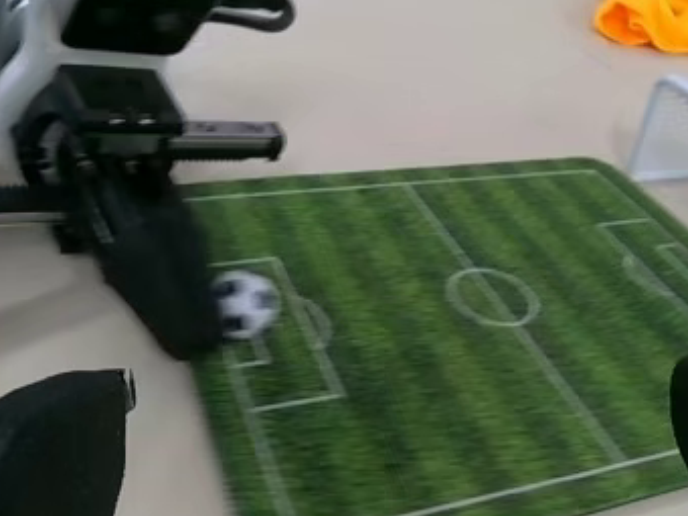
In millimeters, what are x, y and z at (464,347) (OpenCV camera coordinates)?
(42, 31, 273)

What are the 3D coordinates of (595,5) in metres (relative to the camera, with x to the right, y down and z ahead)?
(0.205, -0.205, 0.659)

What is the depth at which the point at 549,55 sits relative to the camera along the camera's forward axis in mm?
545

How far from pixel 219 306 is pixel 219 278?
0.034 meters

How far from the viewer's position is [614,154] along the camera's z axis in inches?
16.65

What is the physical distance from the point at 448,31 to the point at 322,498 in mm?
417

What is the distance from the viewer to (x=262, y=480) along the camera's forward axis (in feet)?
0.710

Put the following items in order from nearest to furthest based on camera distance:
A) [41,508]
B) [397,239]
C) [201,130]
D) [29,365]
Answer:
1. [41,508]
2. [29,365]
3. [201,130]
4. [397,239]

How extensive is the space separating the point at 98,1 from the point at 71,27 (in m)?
0.015

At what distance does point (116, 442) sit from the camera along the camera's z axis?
9.3 cm

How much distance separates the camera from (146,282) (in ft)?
0.808

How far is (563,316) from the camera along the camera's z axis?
0.294 metres

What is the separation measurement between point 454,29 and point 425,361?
0.360 meters

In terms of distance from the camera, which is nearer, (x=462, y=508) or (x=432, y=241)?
(x=462, y=508)

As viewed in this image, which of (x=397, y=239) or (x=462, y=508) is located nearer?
(x=462, y=508)

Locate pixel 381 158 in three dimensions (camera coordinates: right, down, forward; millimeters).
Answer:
(18, -47, 388)

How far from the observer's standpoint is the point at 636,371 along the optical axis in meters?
0.272

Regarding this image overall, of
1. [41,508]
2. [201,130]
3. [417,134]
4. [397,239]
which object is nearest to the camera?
[41,508]

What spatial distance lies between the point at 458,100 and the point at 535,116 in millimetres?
44

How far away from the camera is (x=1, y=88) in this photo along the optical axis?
0.284 metres

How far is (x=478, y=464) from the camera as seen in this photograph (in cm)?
22.9

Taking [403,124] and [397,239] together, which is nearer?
[397,239]

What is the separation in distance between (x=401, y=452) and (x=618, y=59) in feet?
1.365
